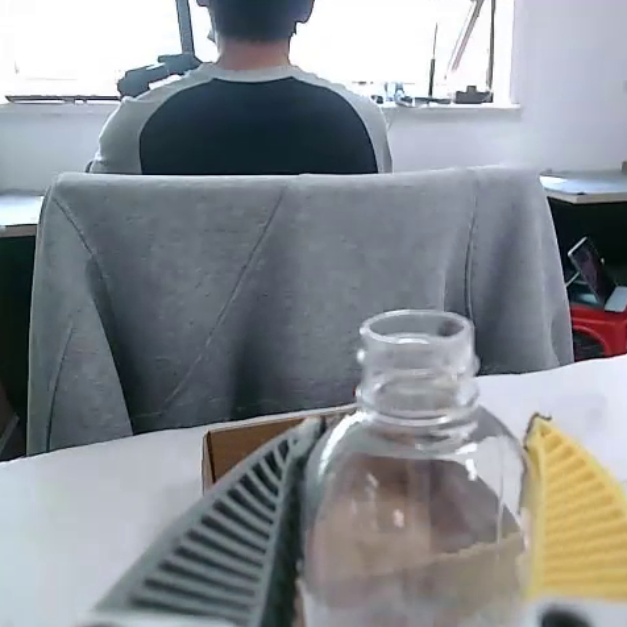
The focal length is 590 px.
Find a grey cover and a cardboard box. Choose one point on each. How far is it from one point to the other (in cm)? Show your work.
Grey cover: at (199, 299), depth ≈ 52.9 cm
Cardboard box: at (228, 444), depth ≈ 40.2 cm
Difference in the image plane ≈ 11.8 cm
Depth difference = 52.9 − 40.2 = 12.7 cm
Total distance = √(difference in the image plane² + depth difference²) = √(11.8² + 12.7²) = 17.3 cm
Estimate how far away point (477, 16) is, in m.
2.399
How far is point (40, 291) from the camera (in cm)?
50.3
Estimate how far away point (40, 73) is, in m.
1.850
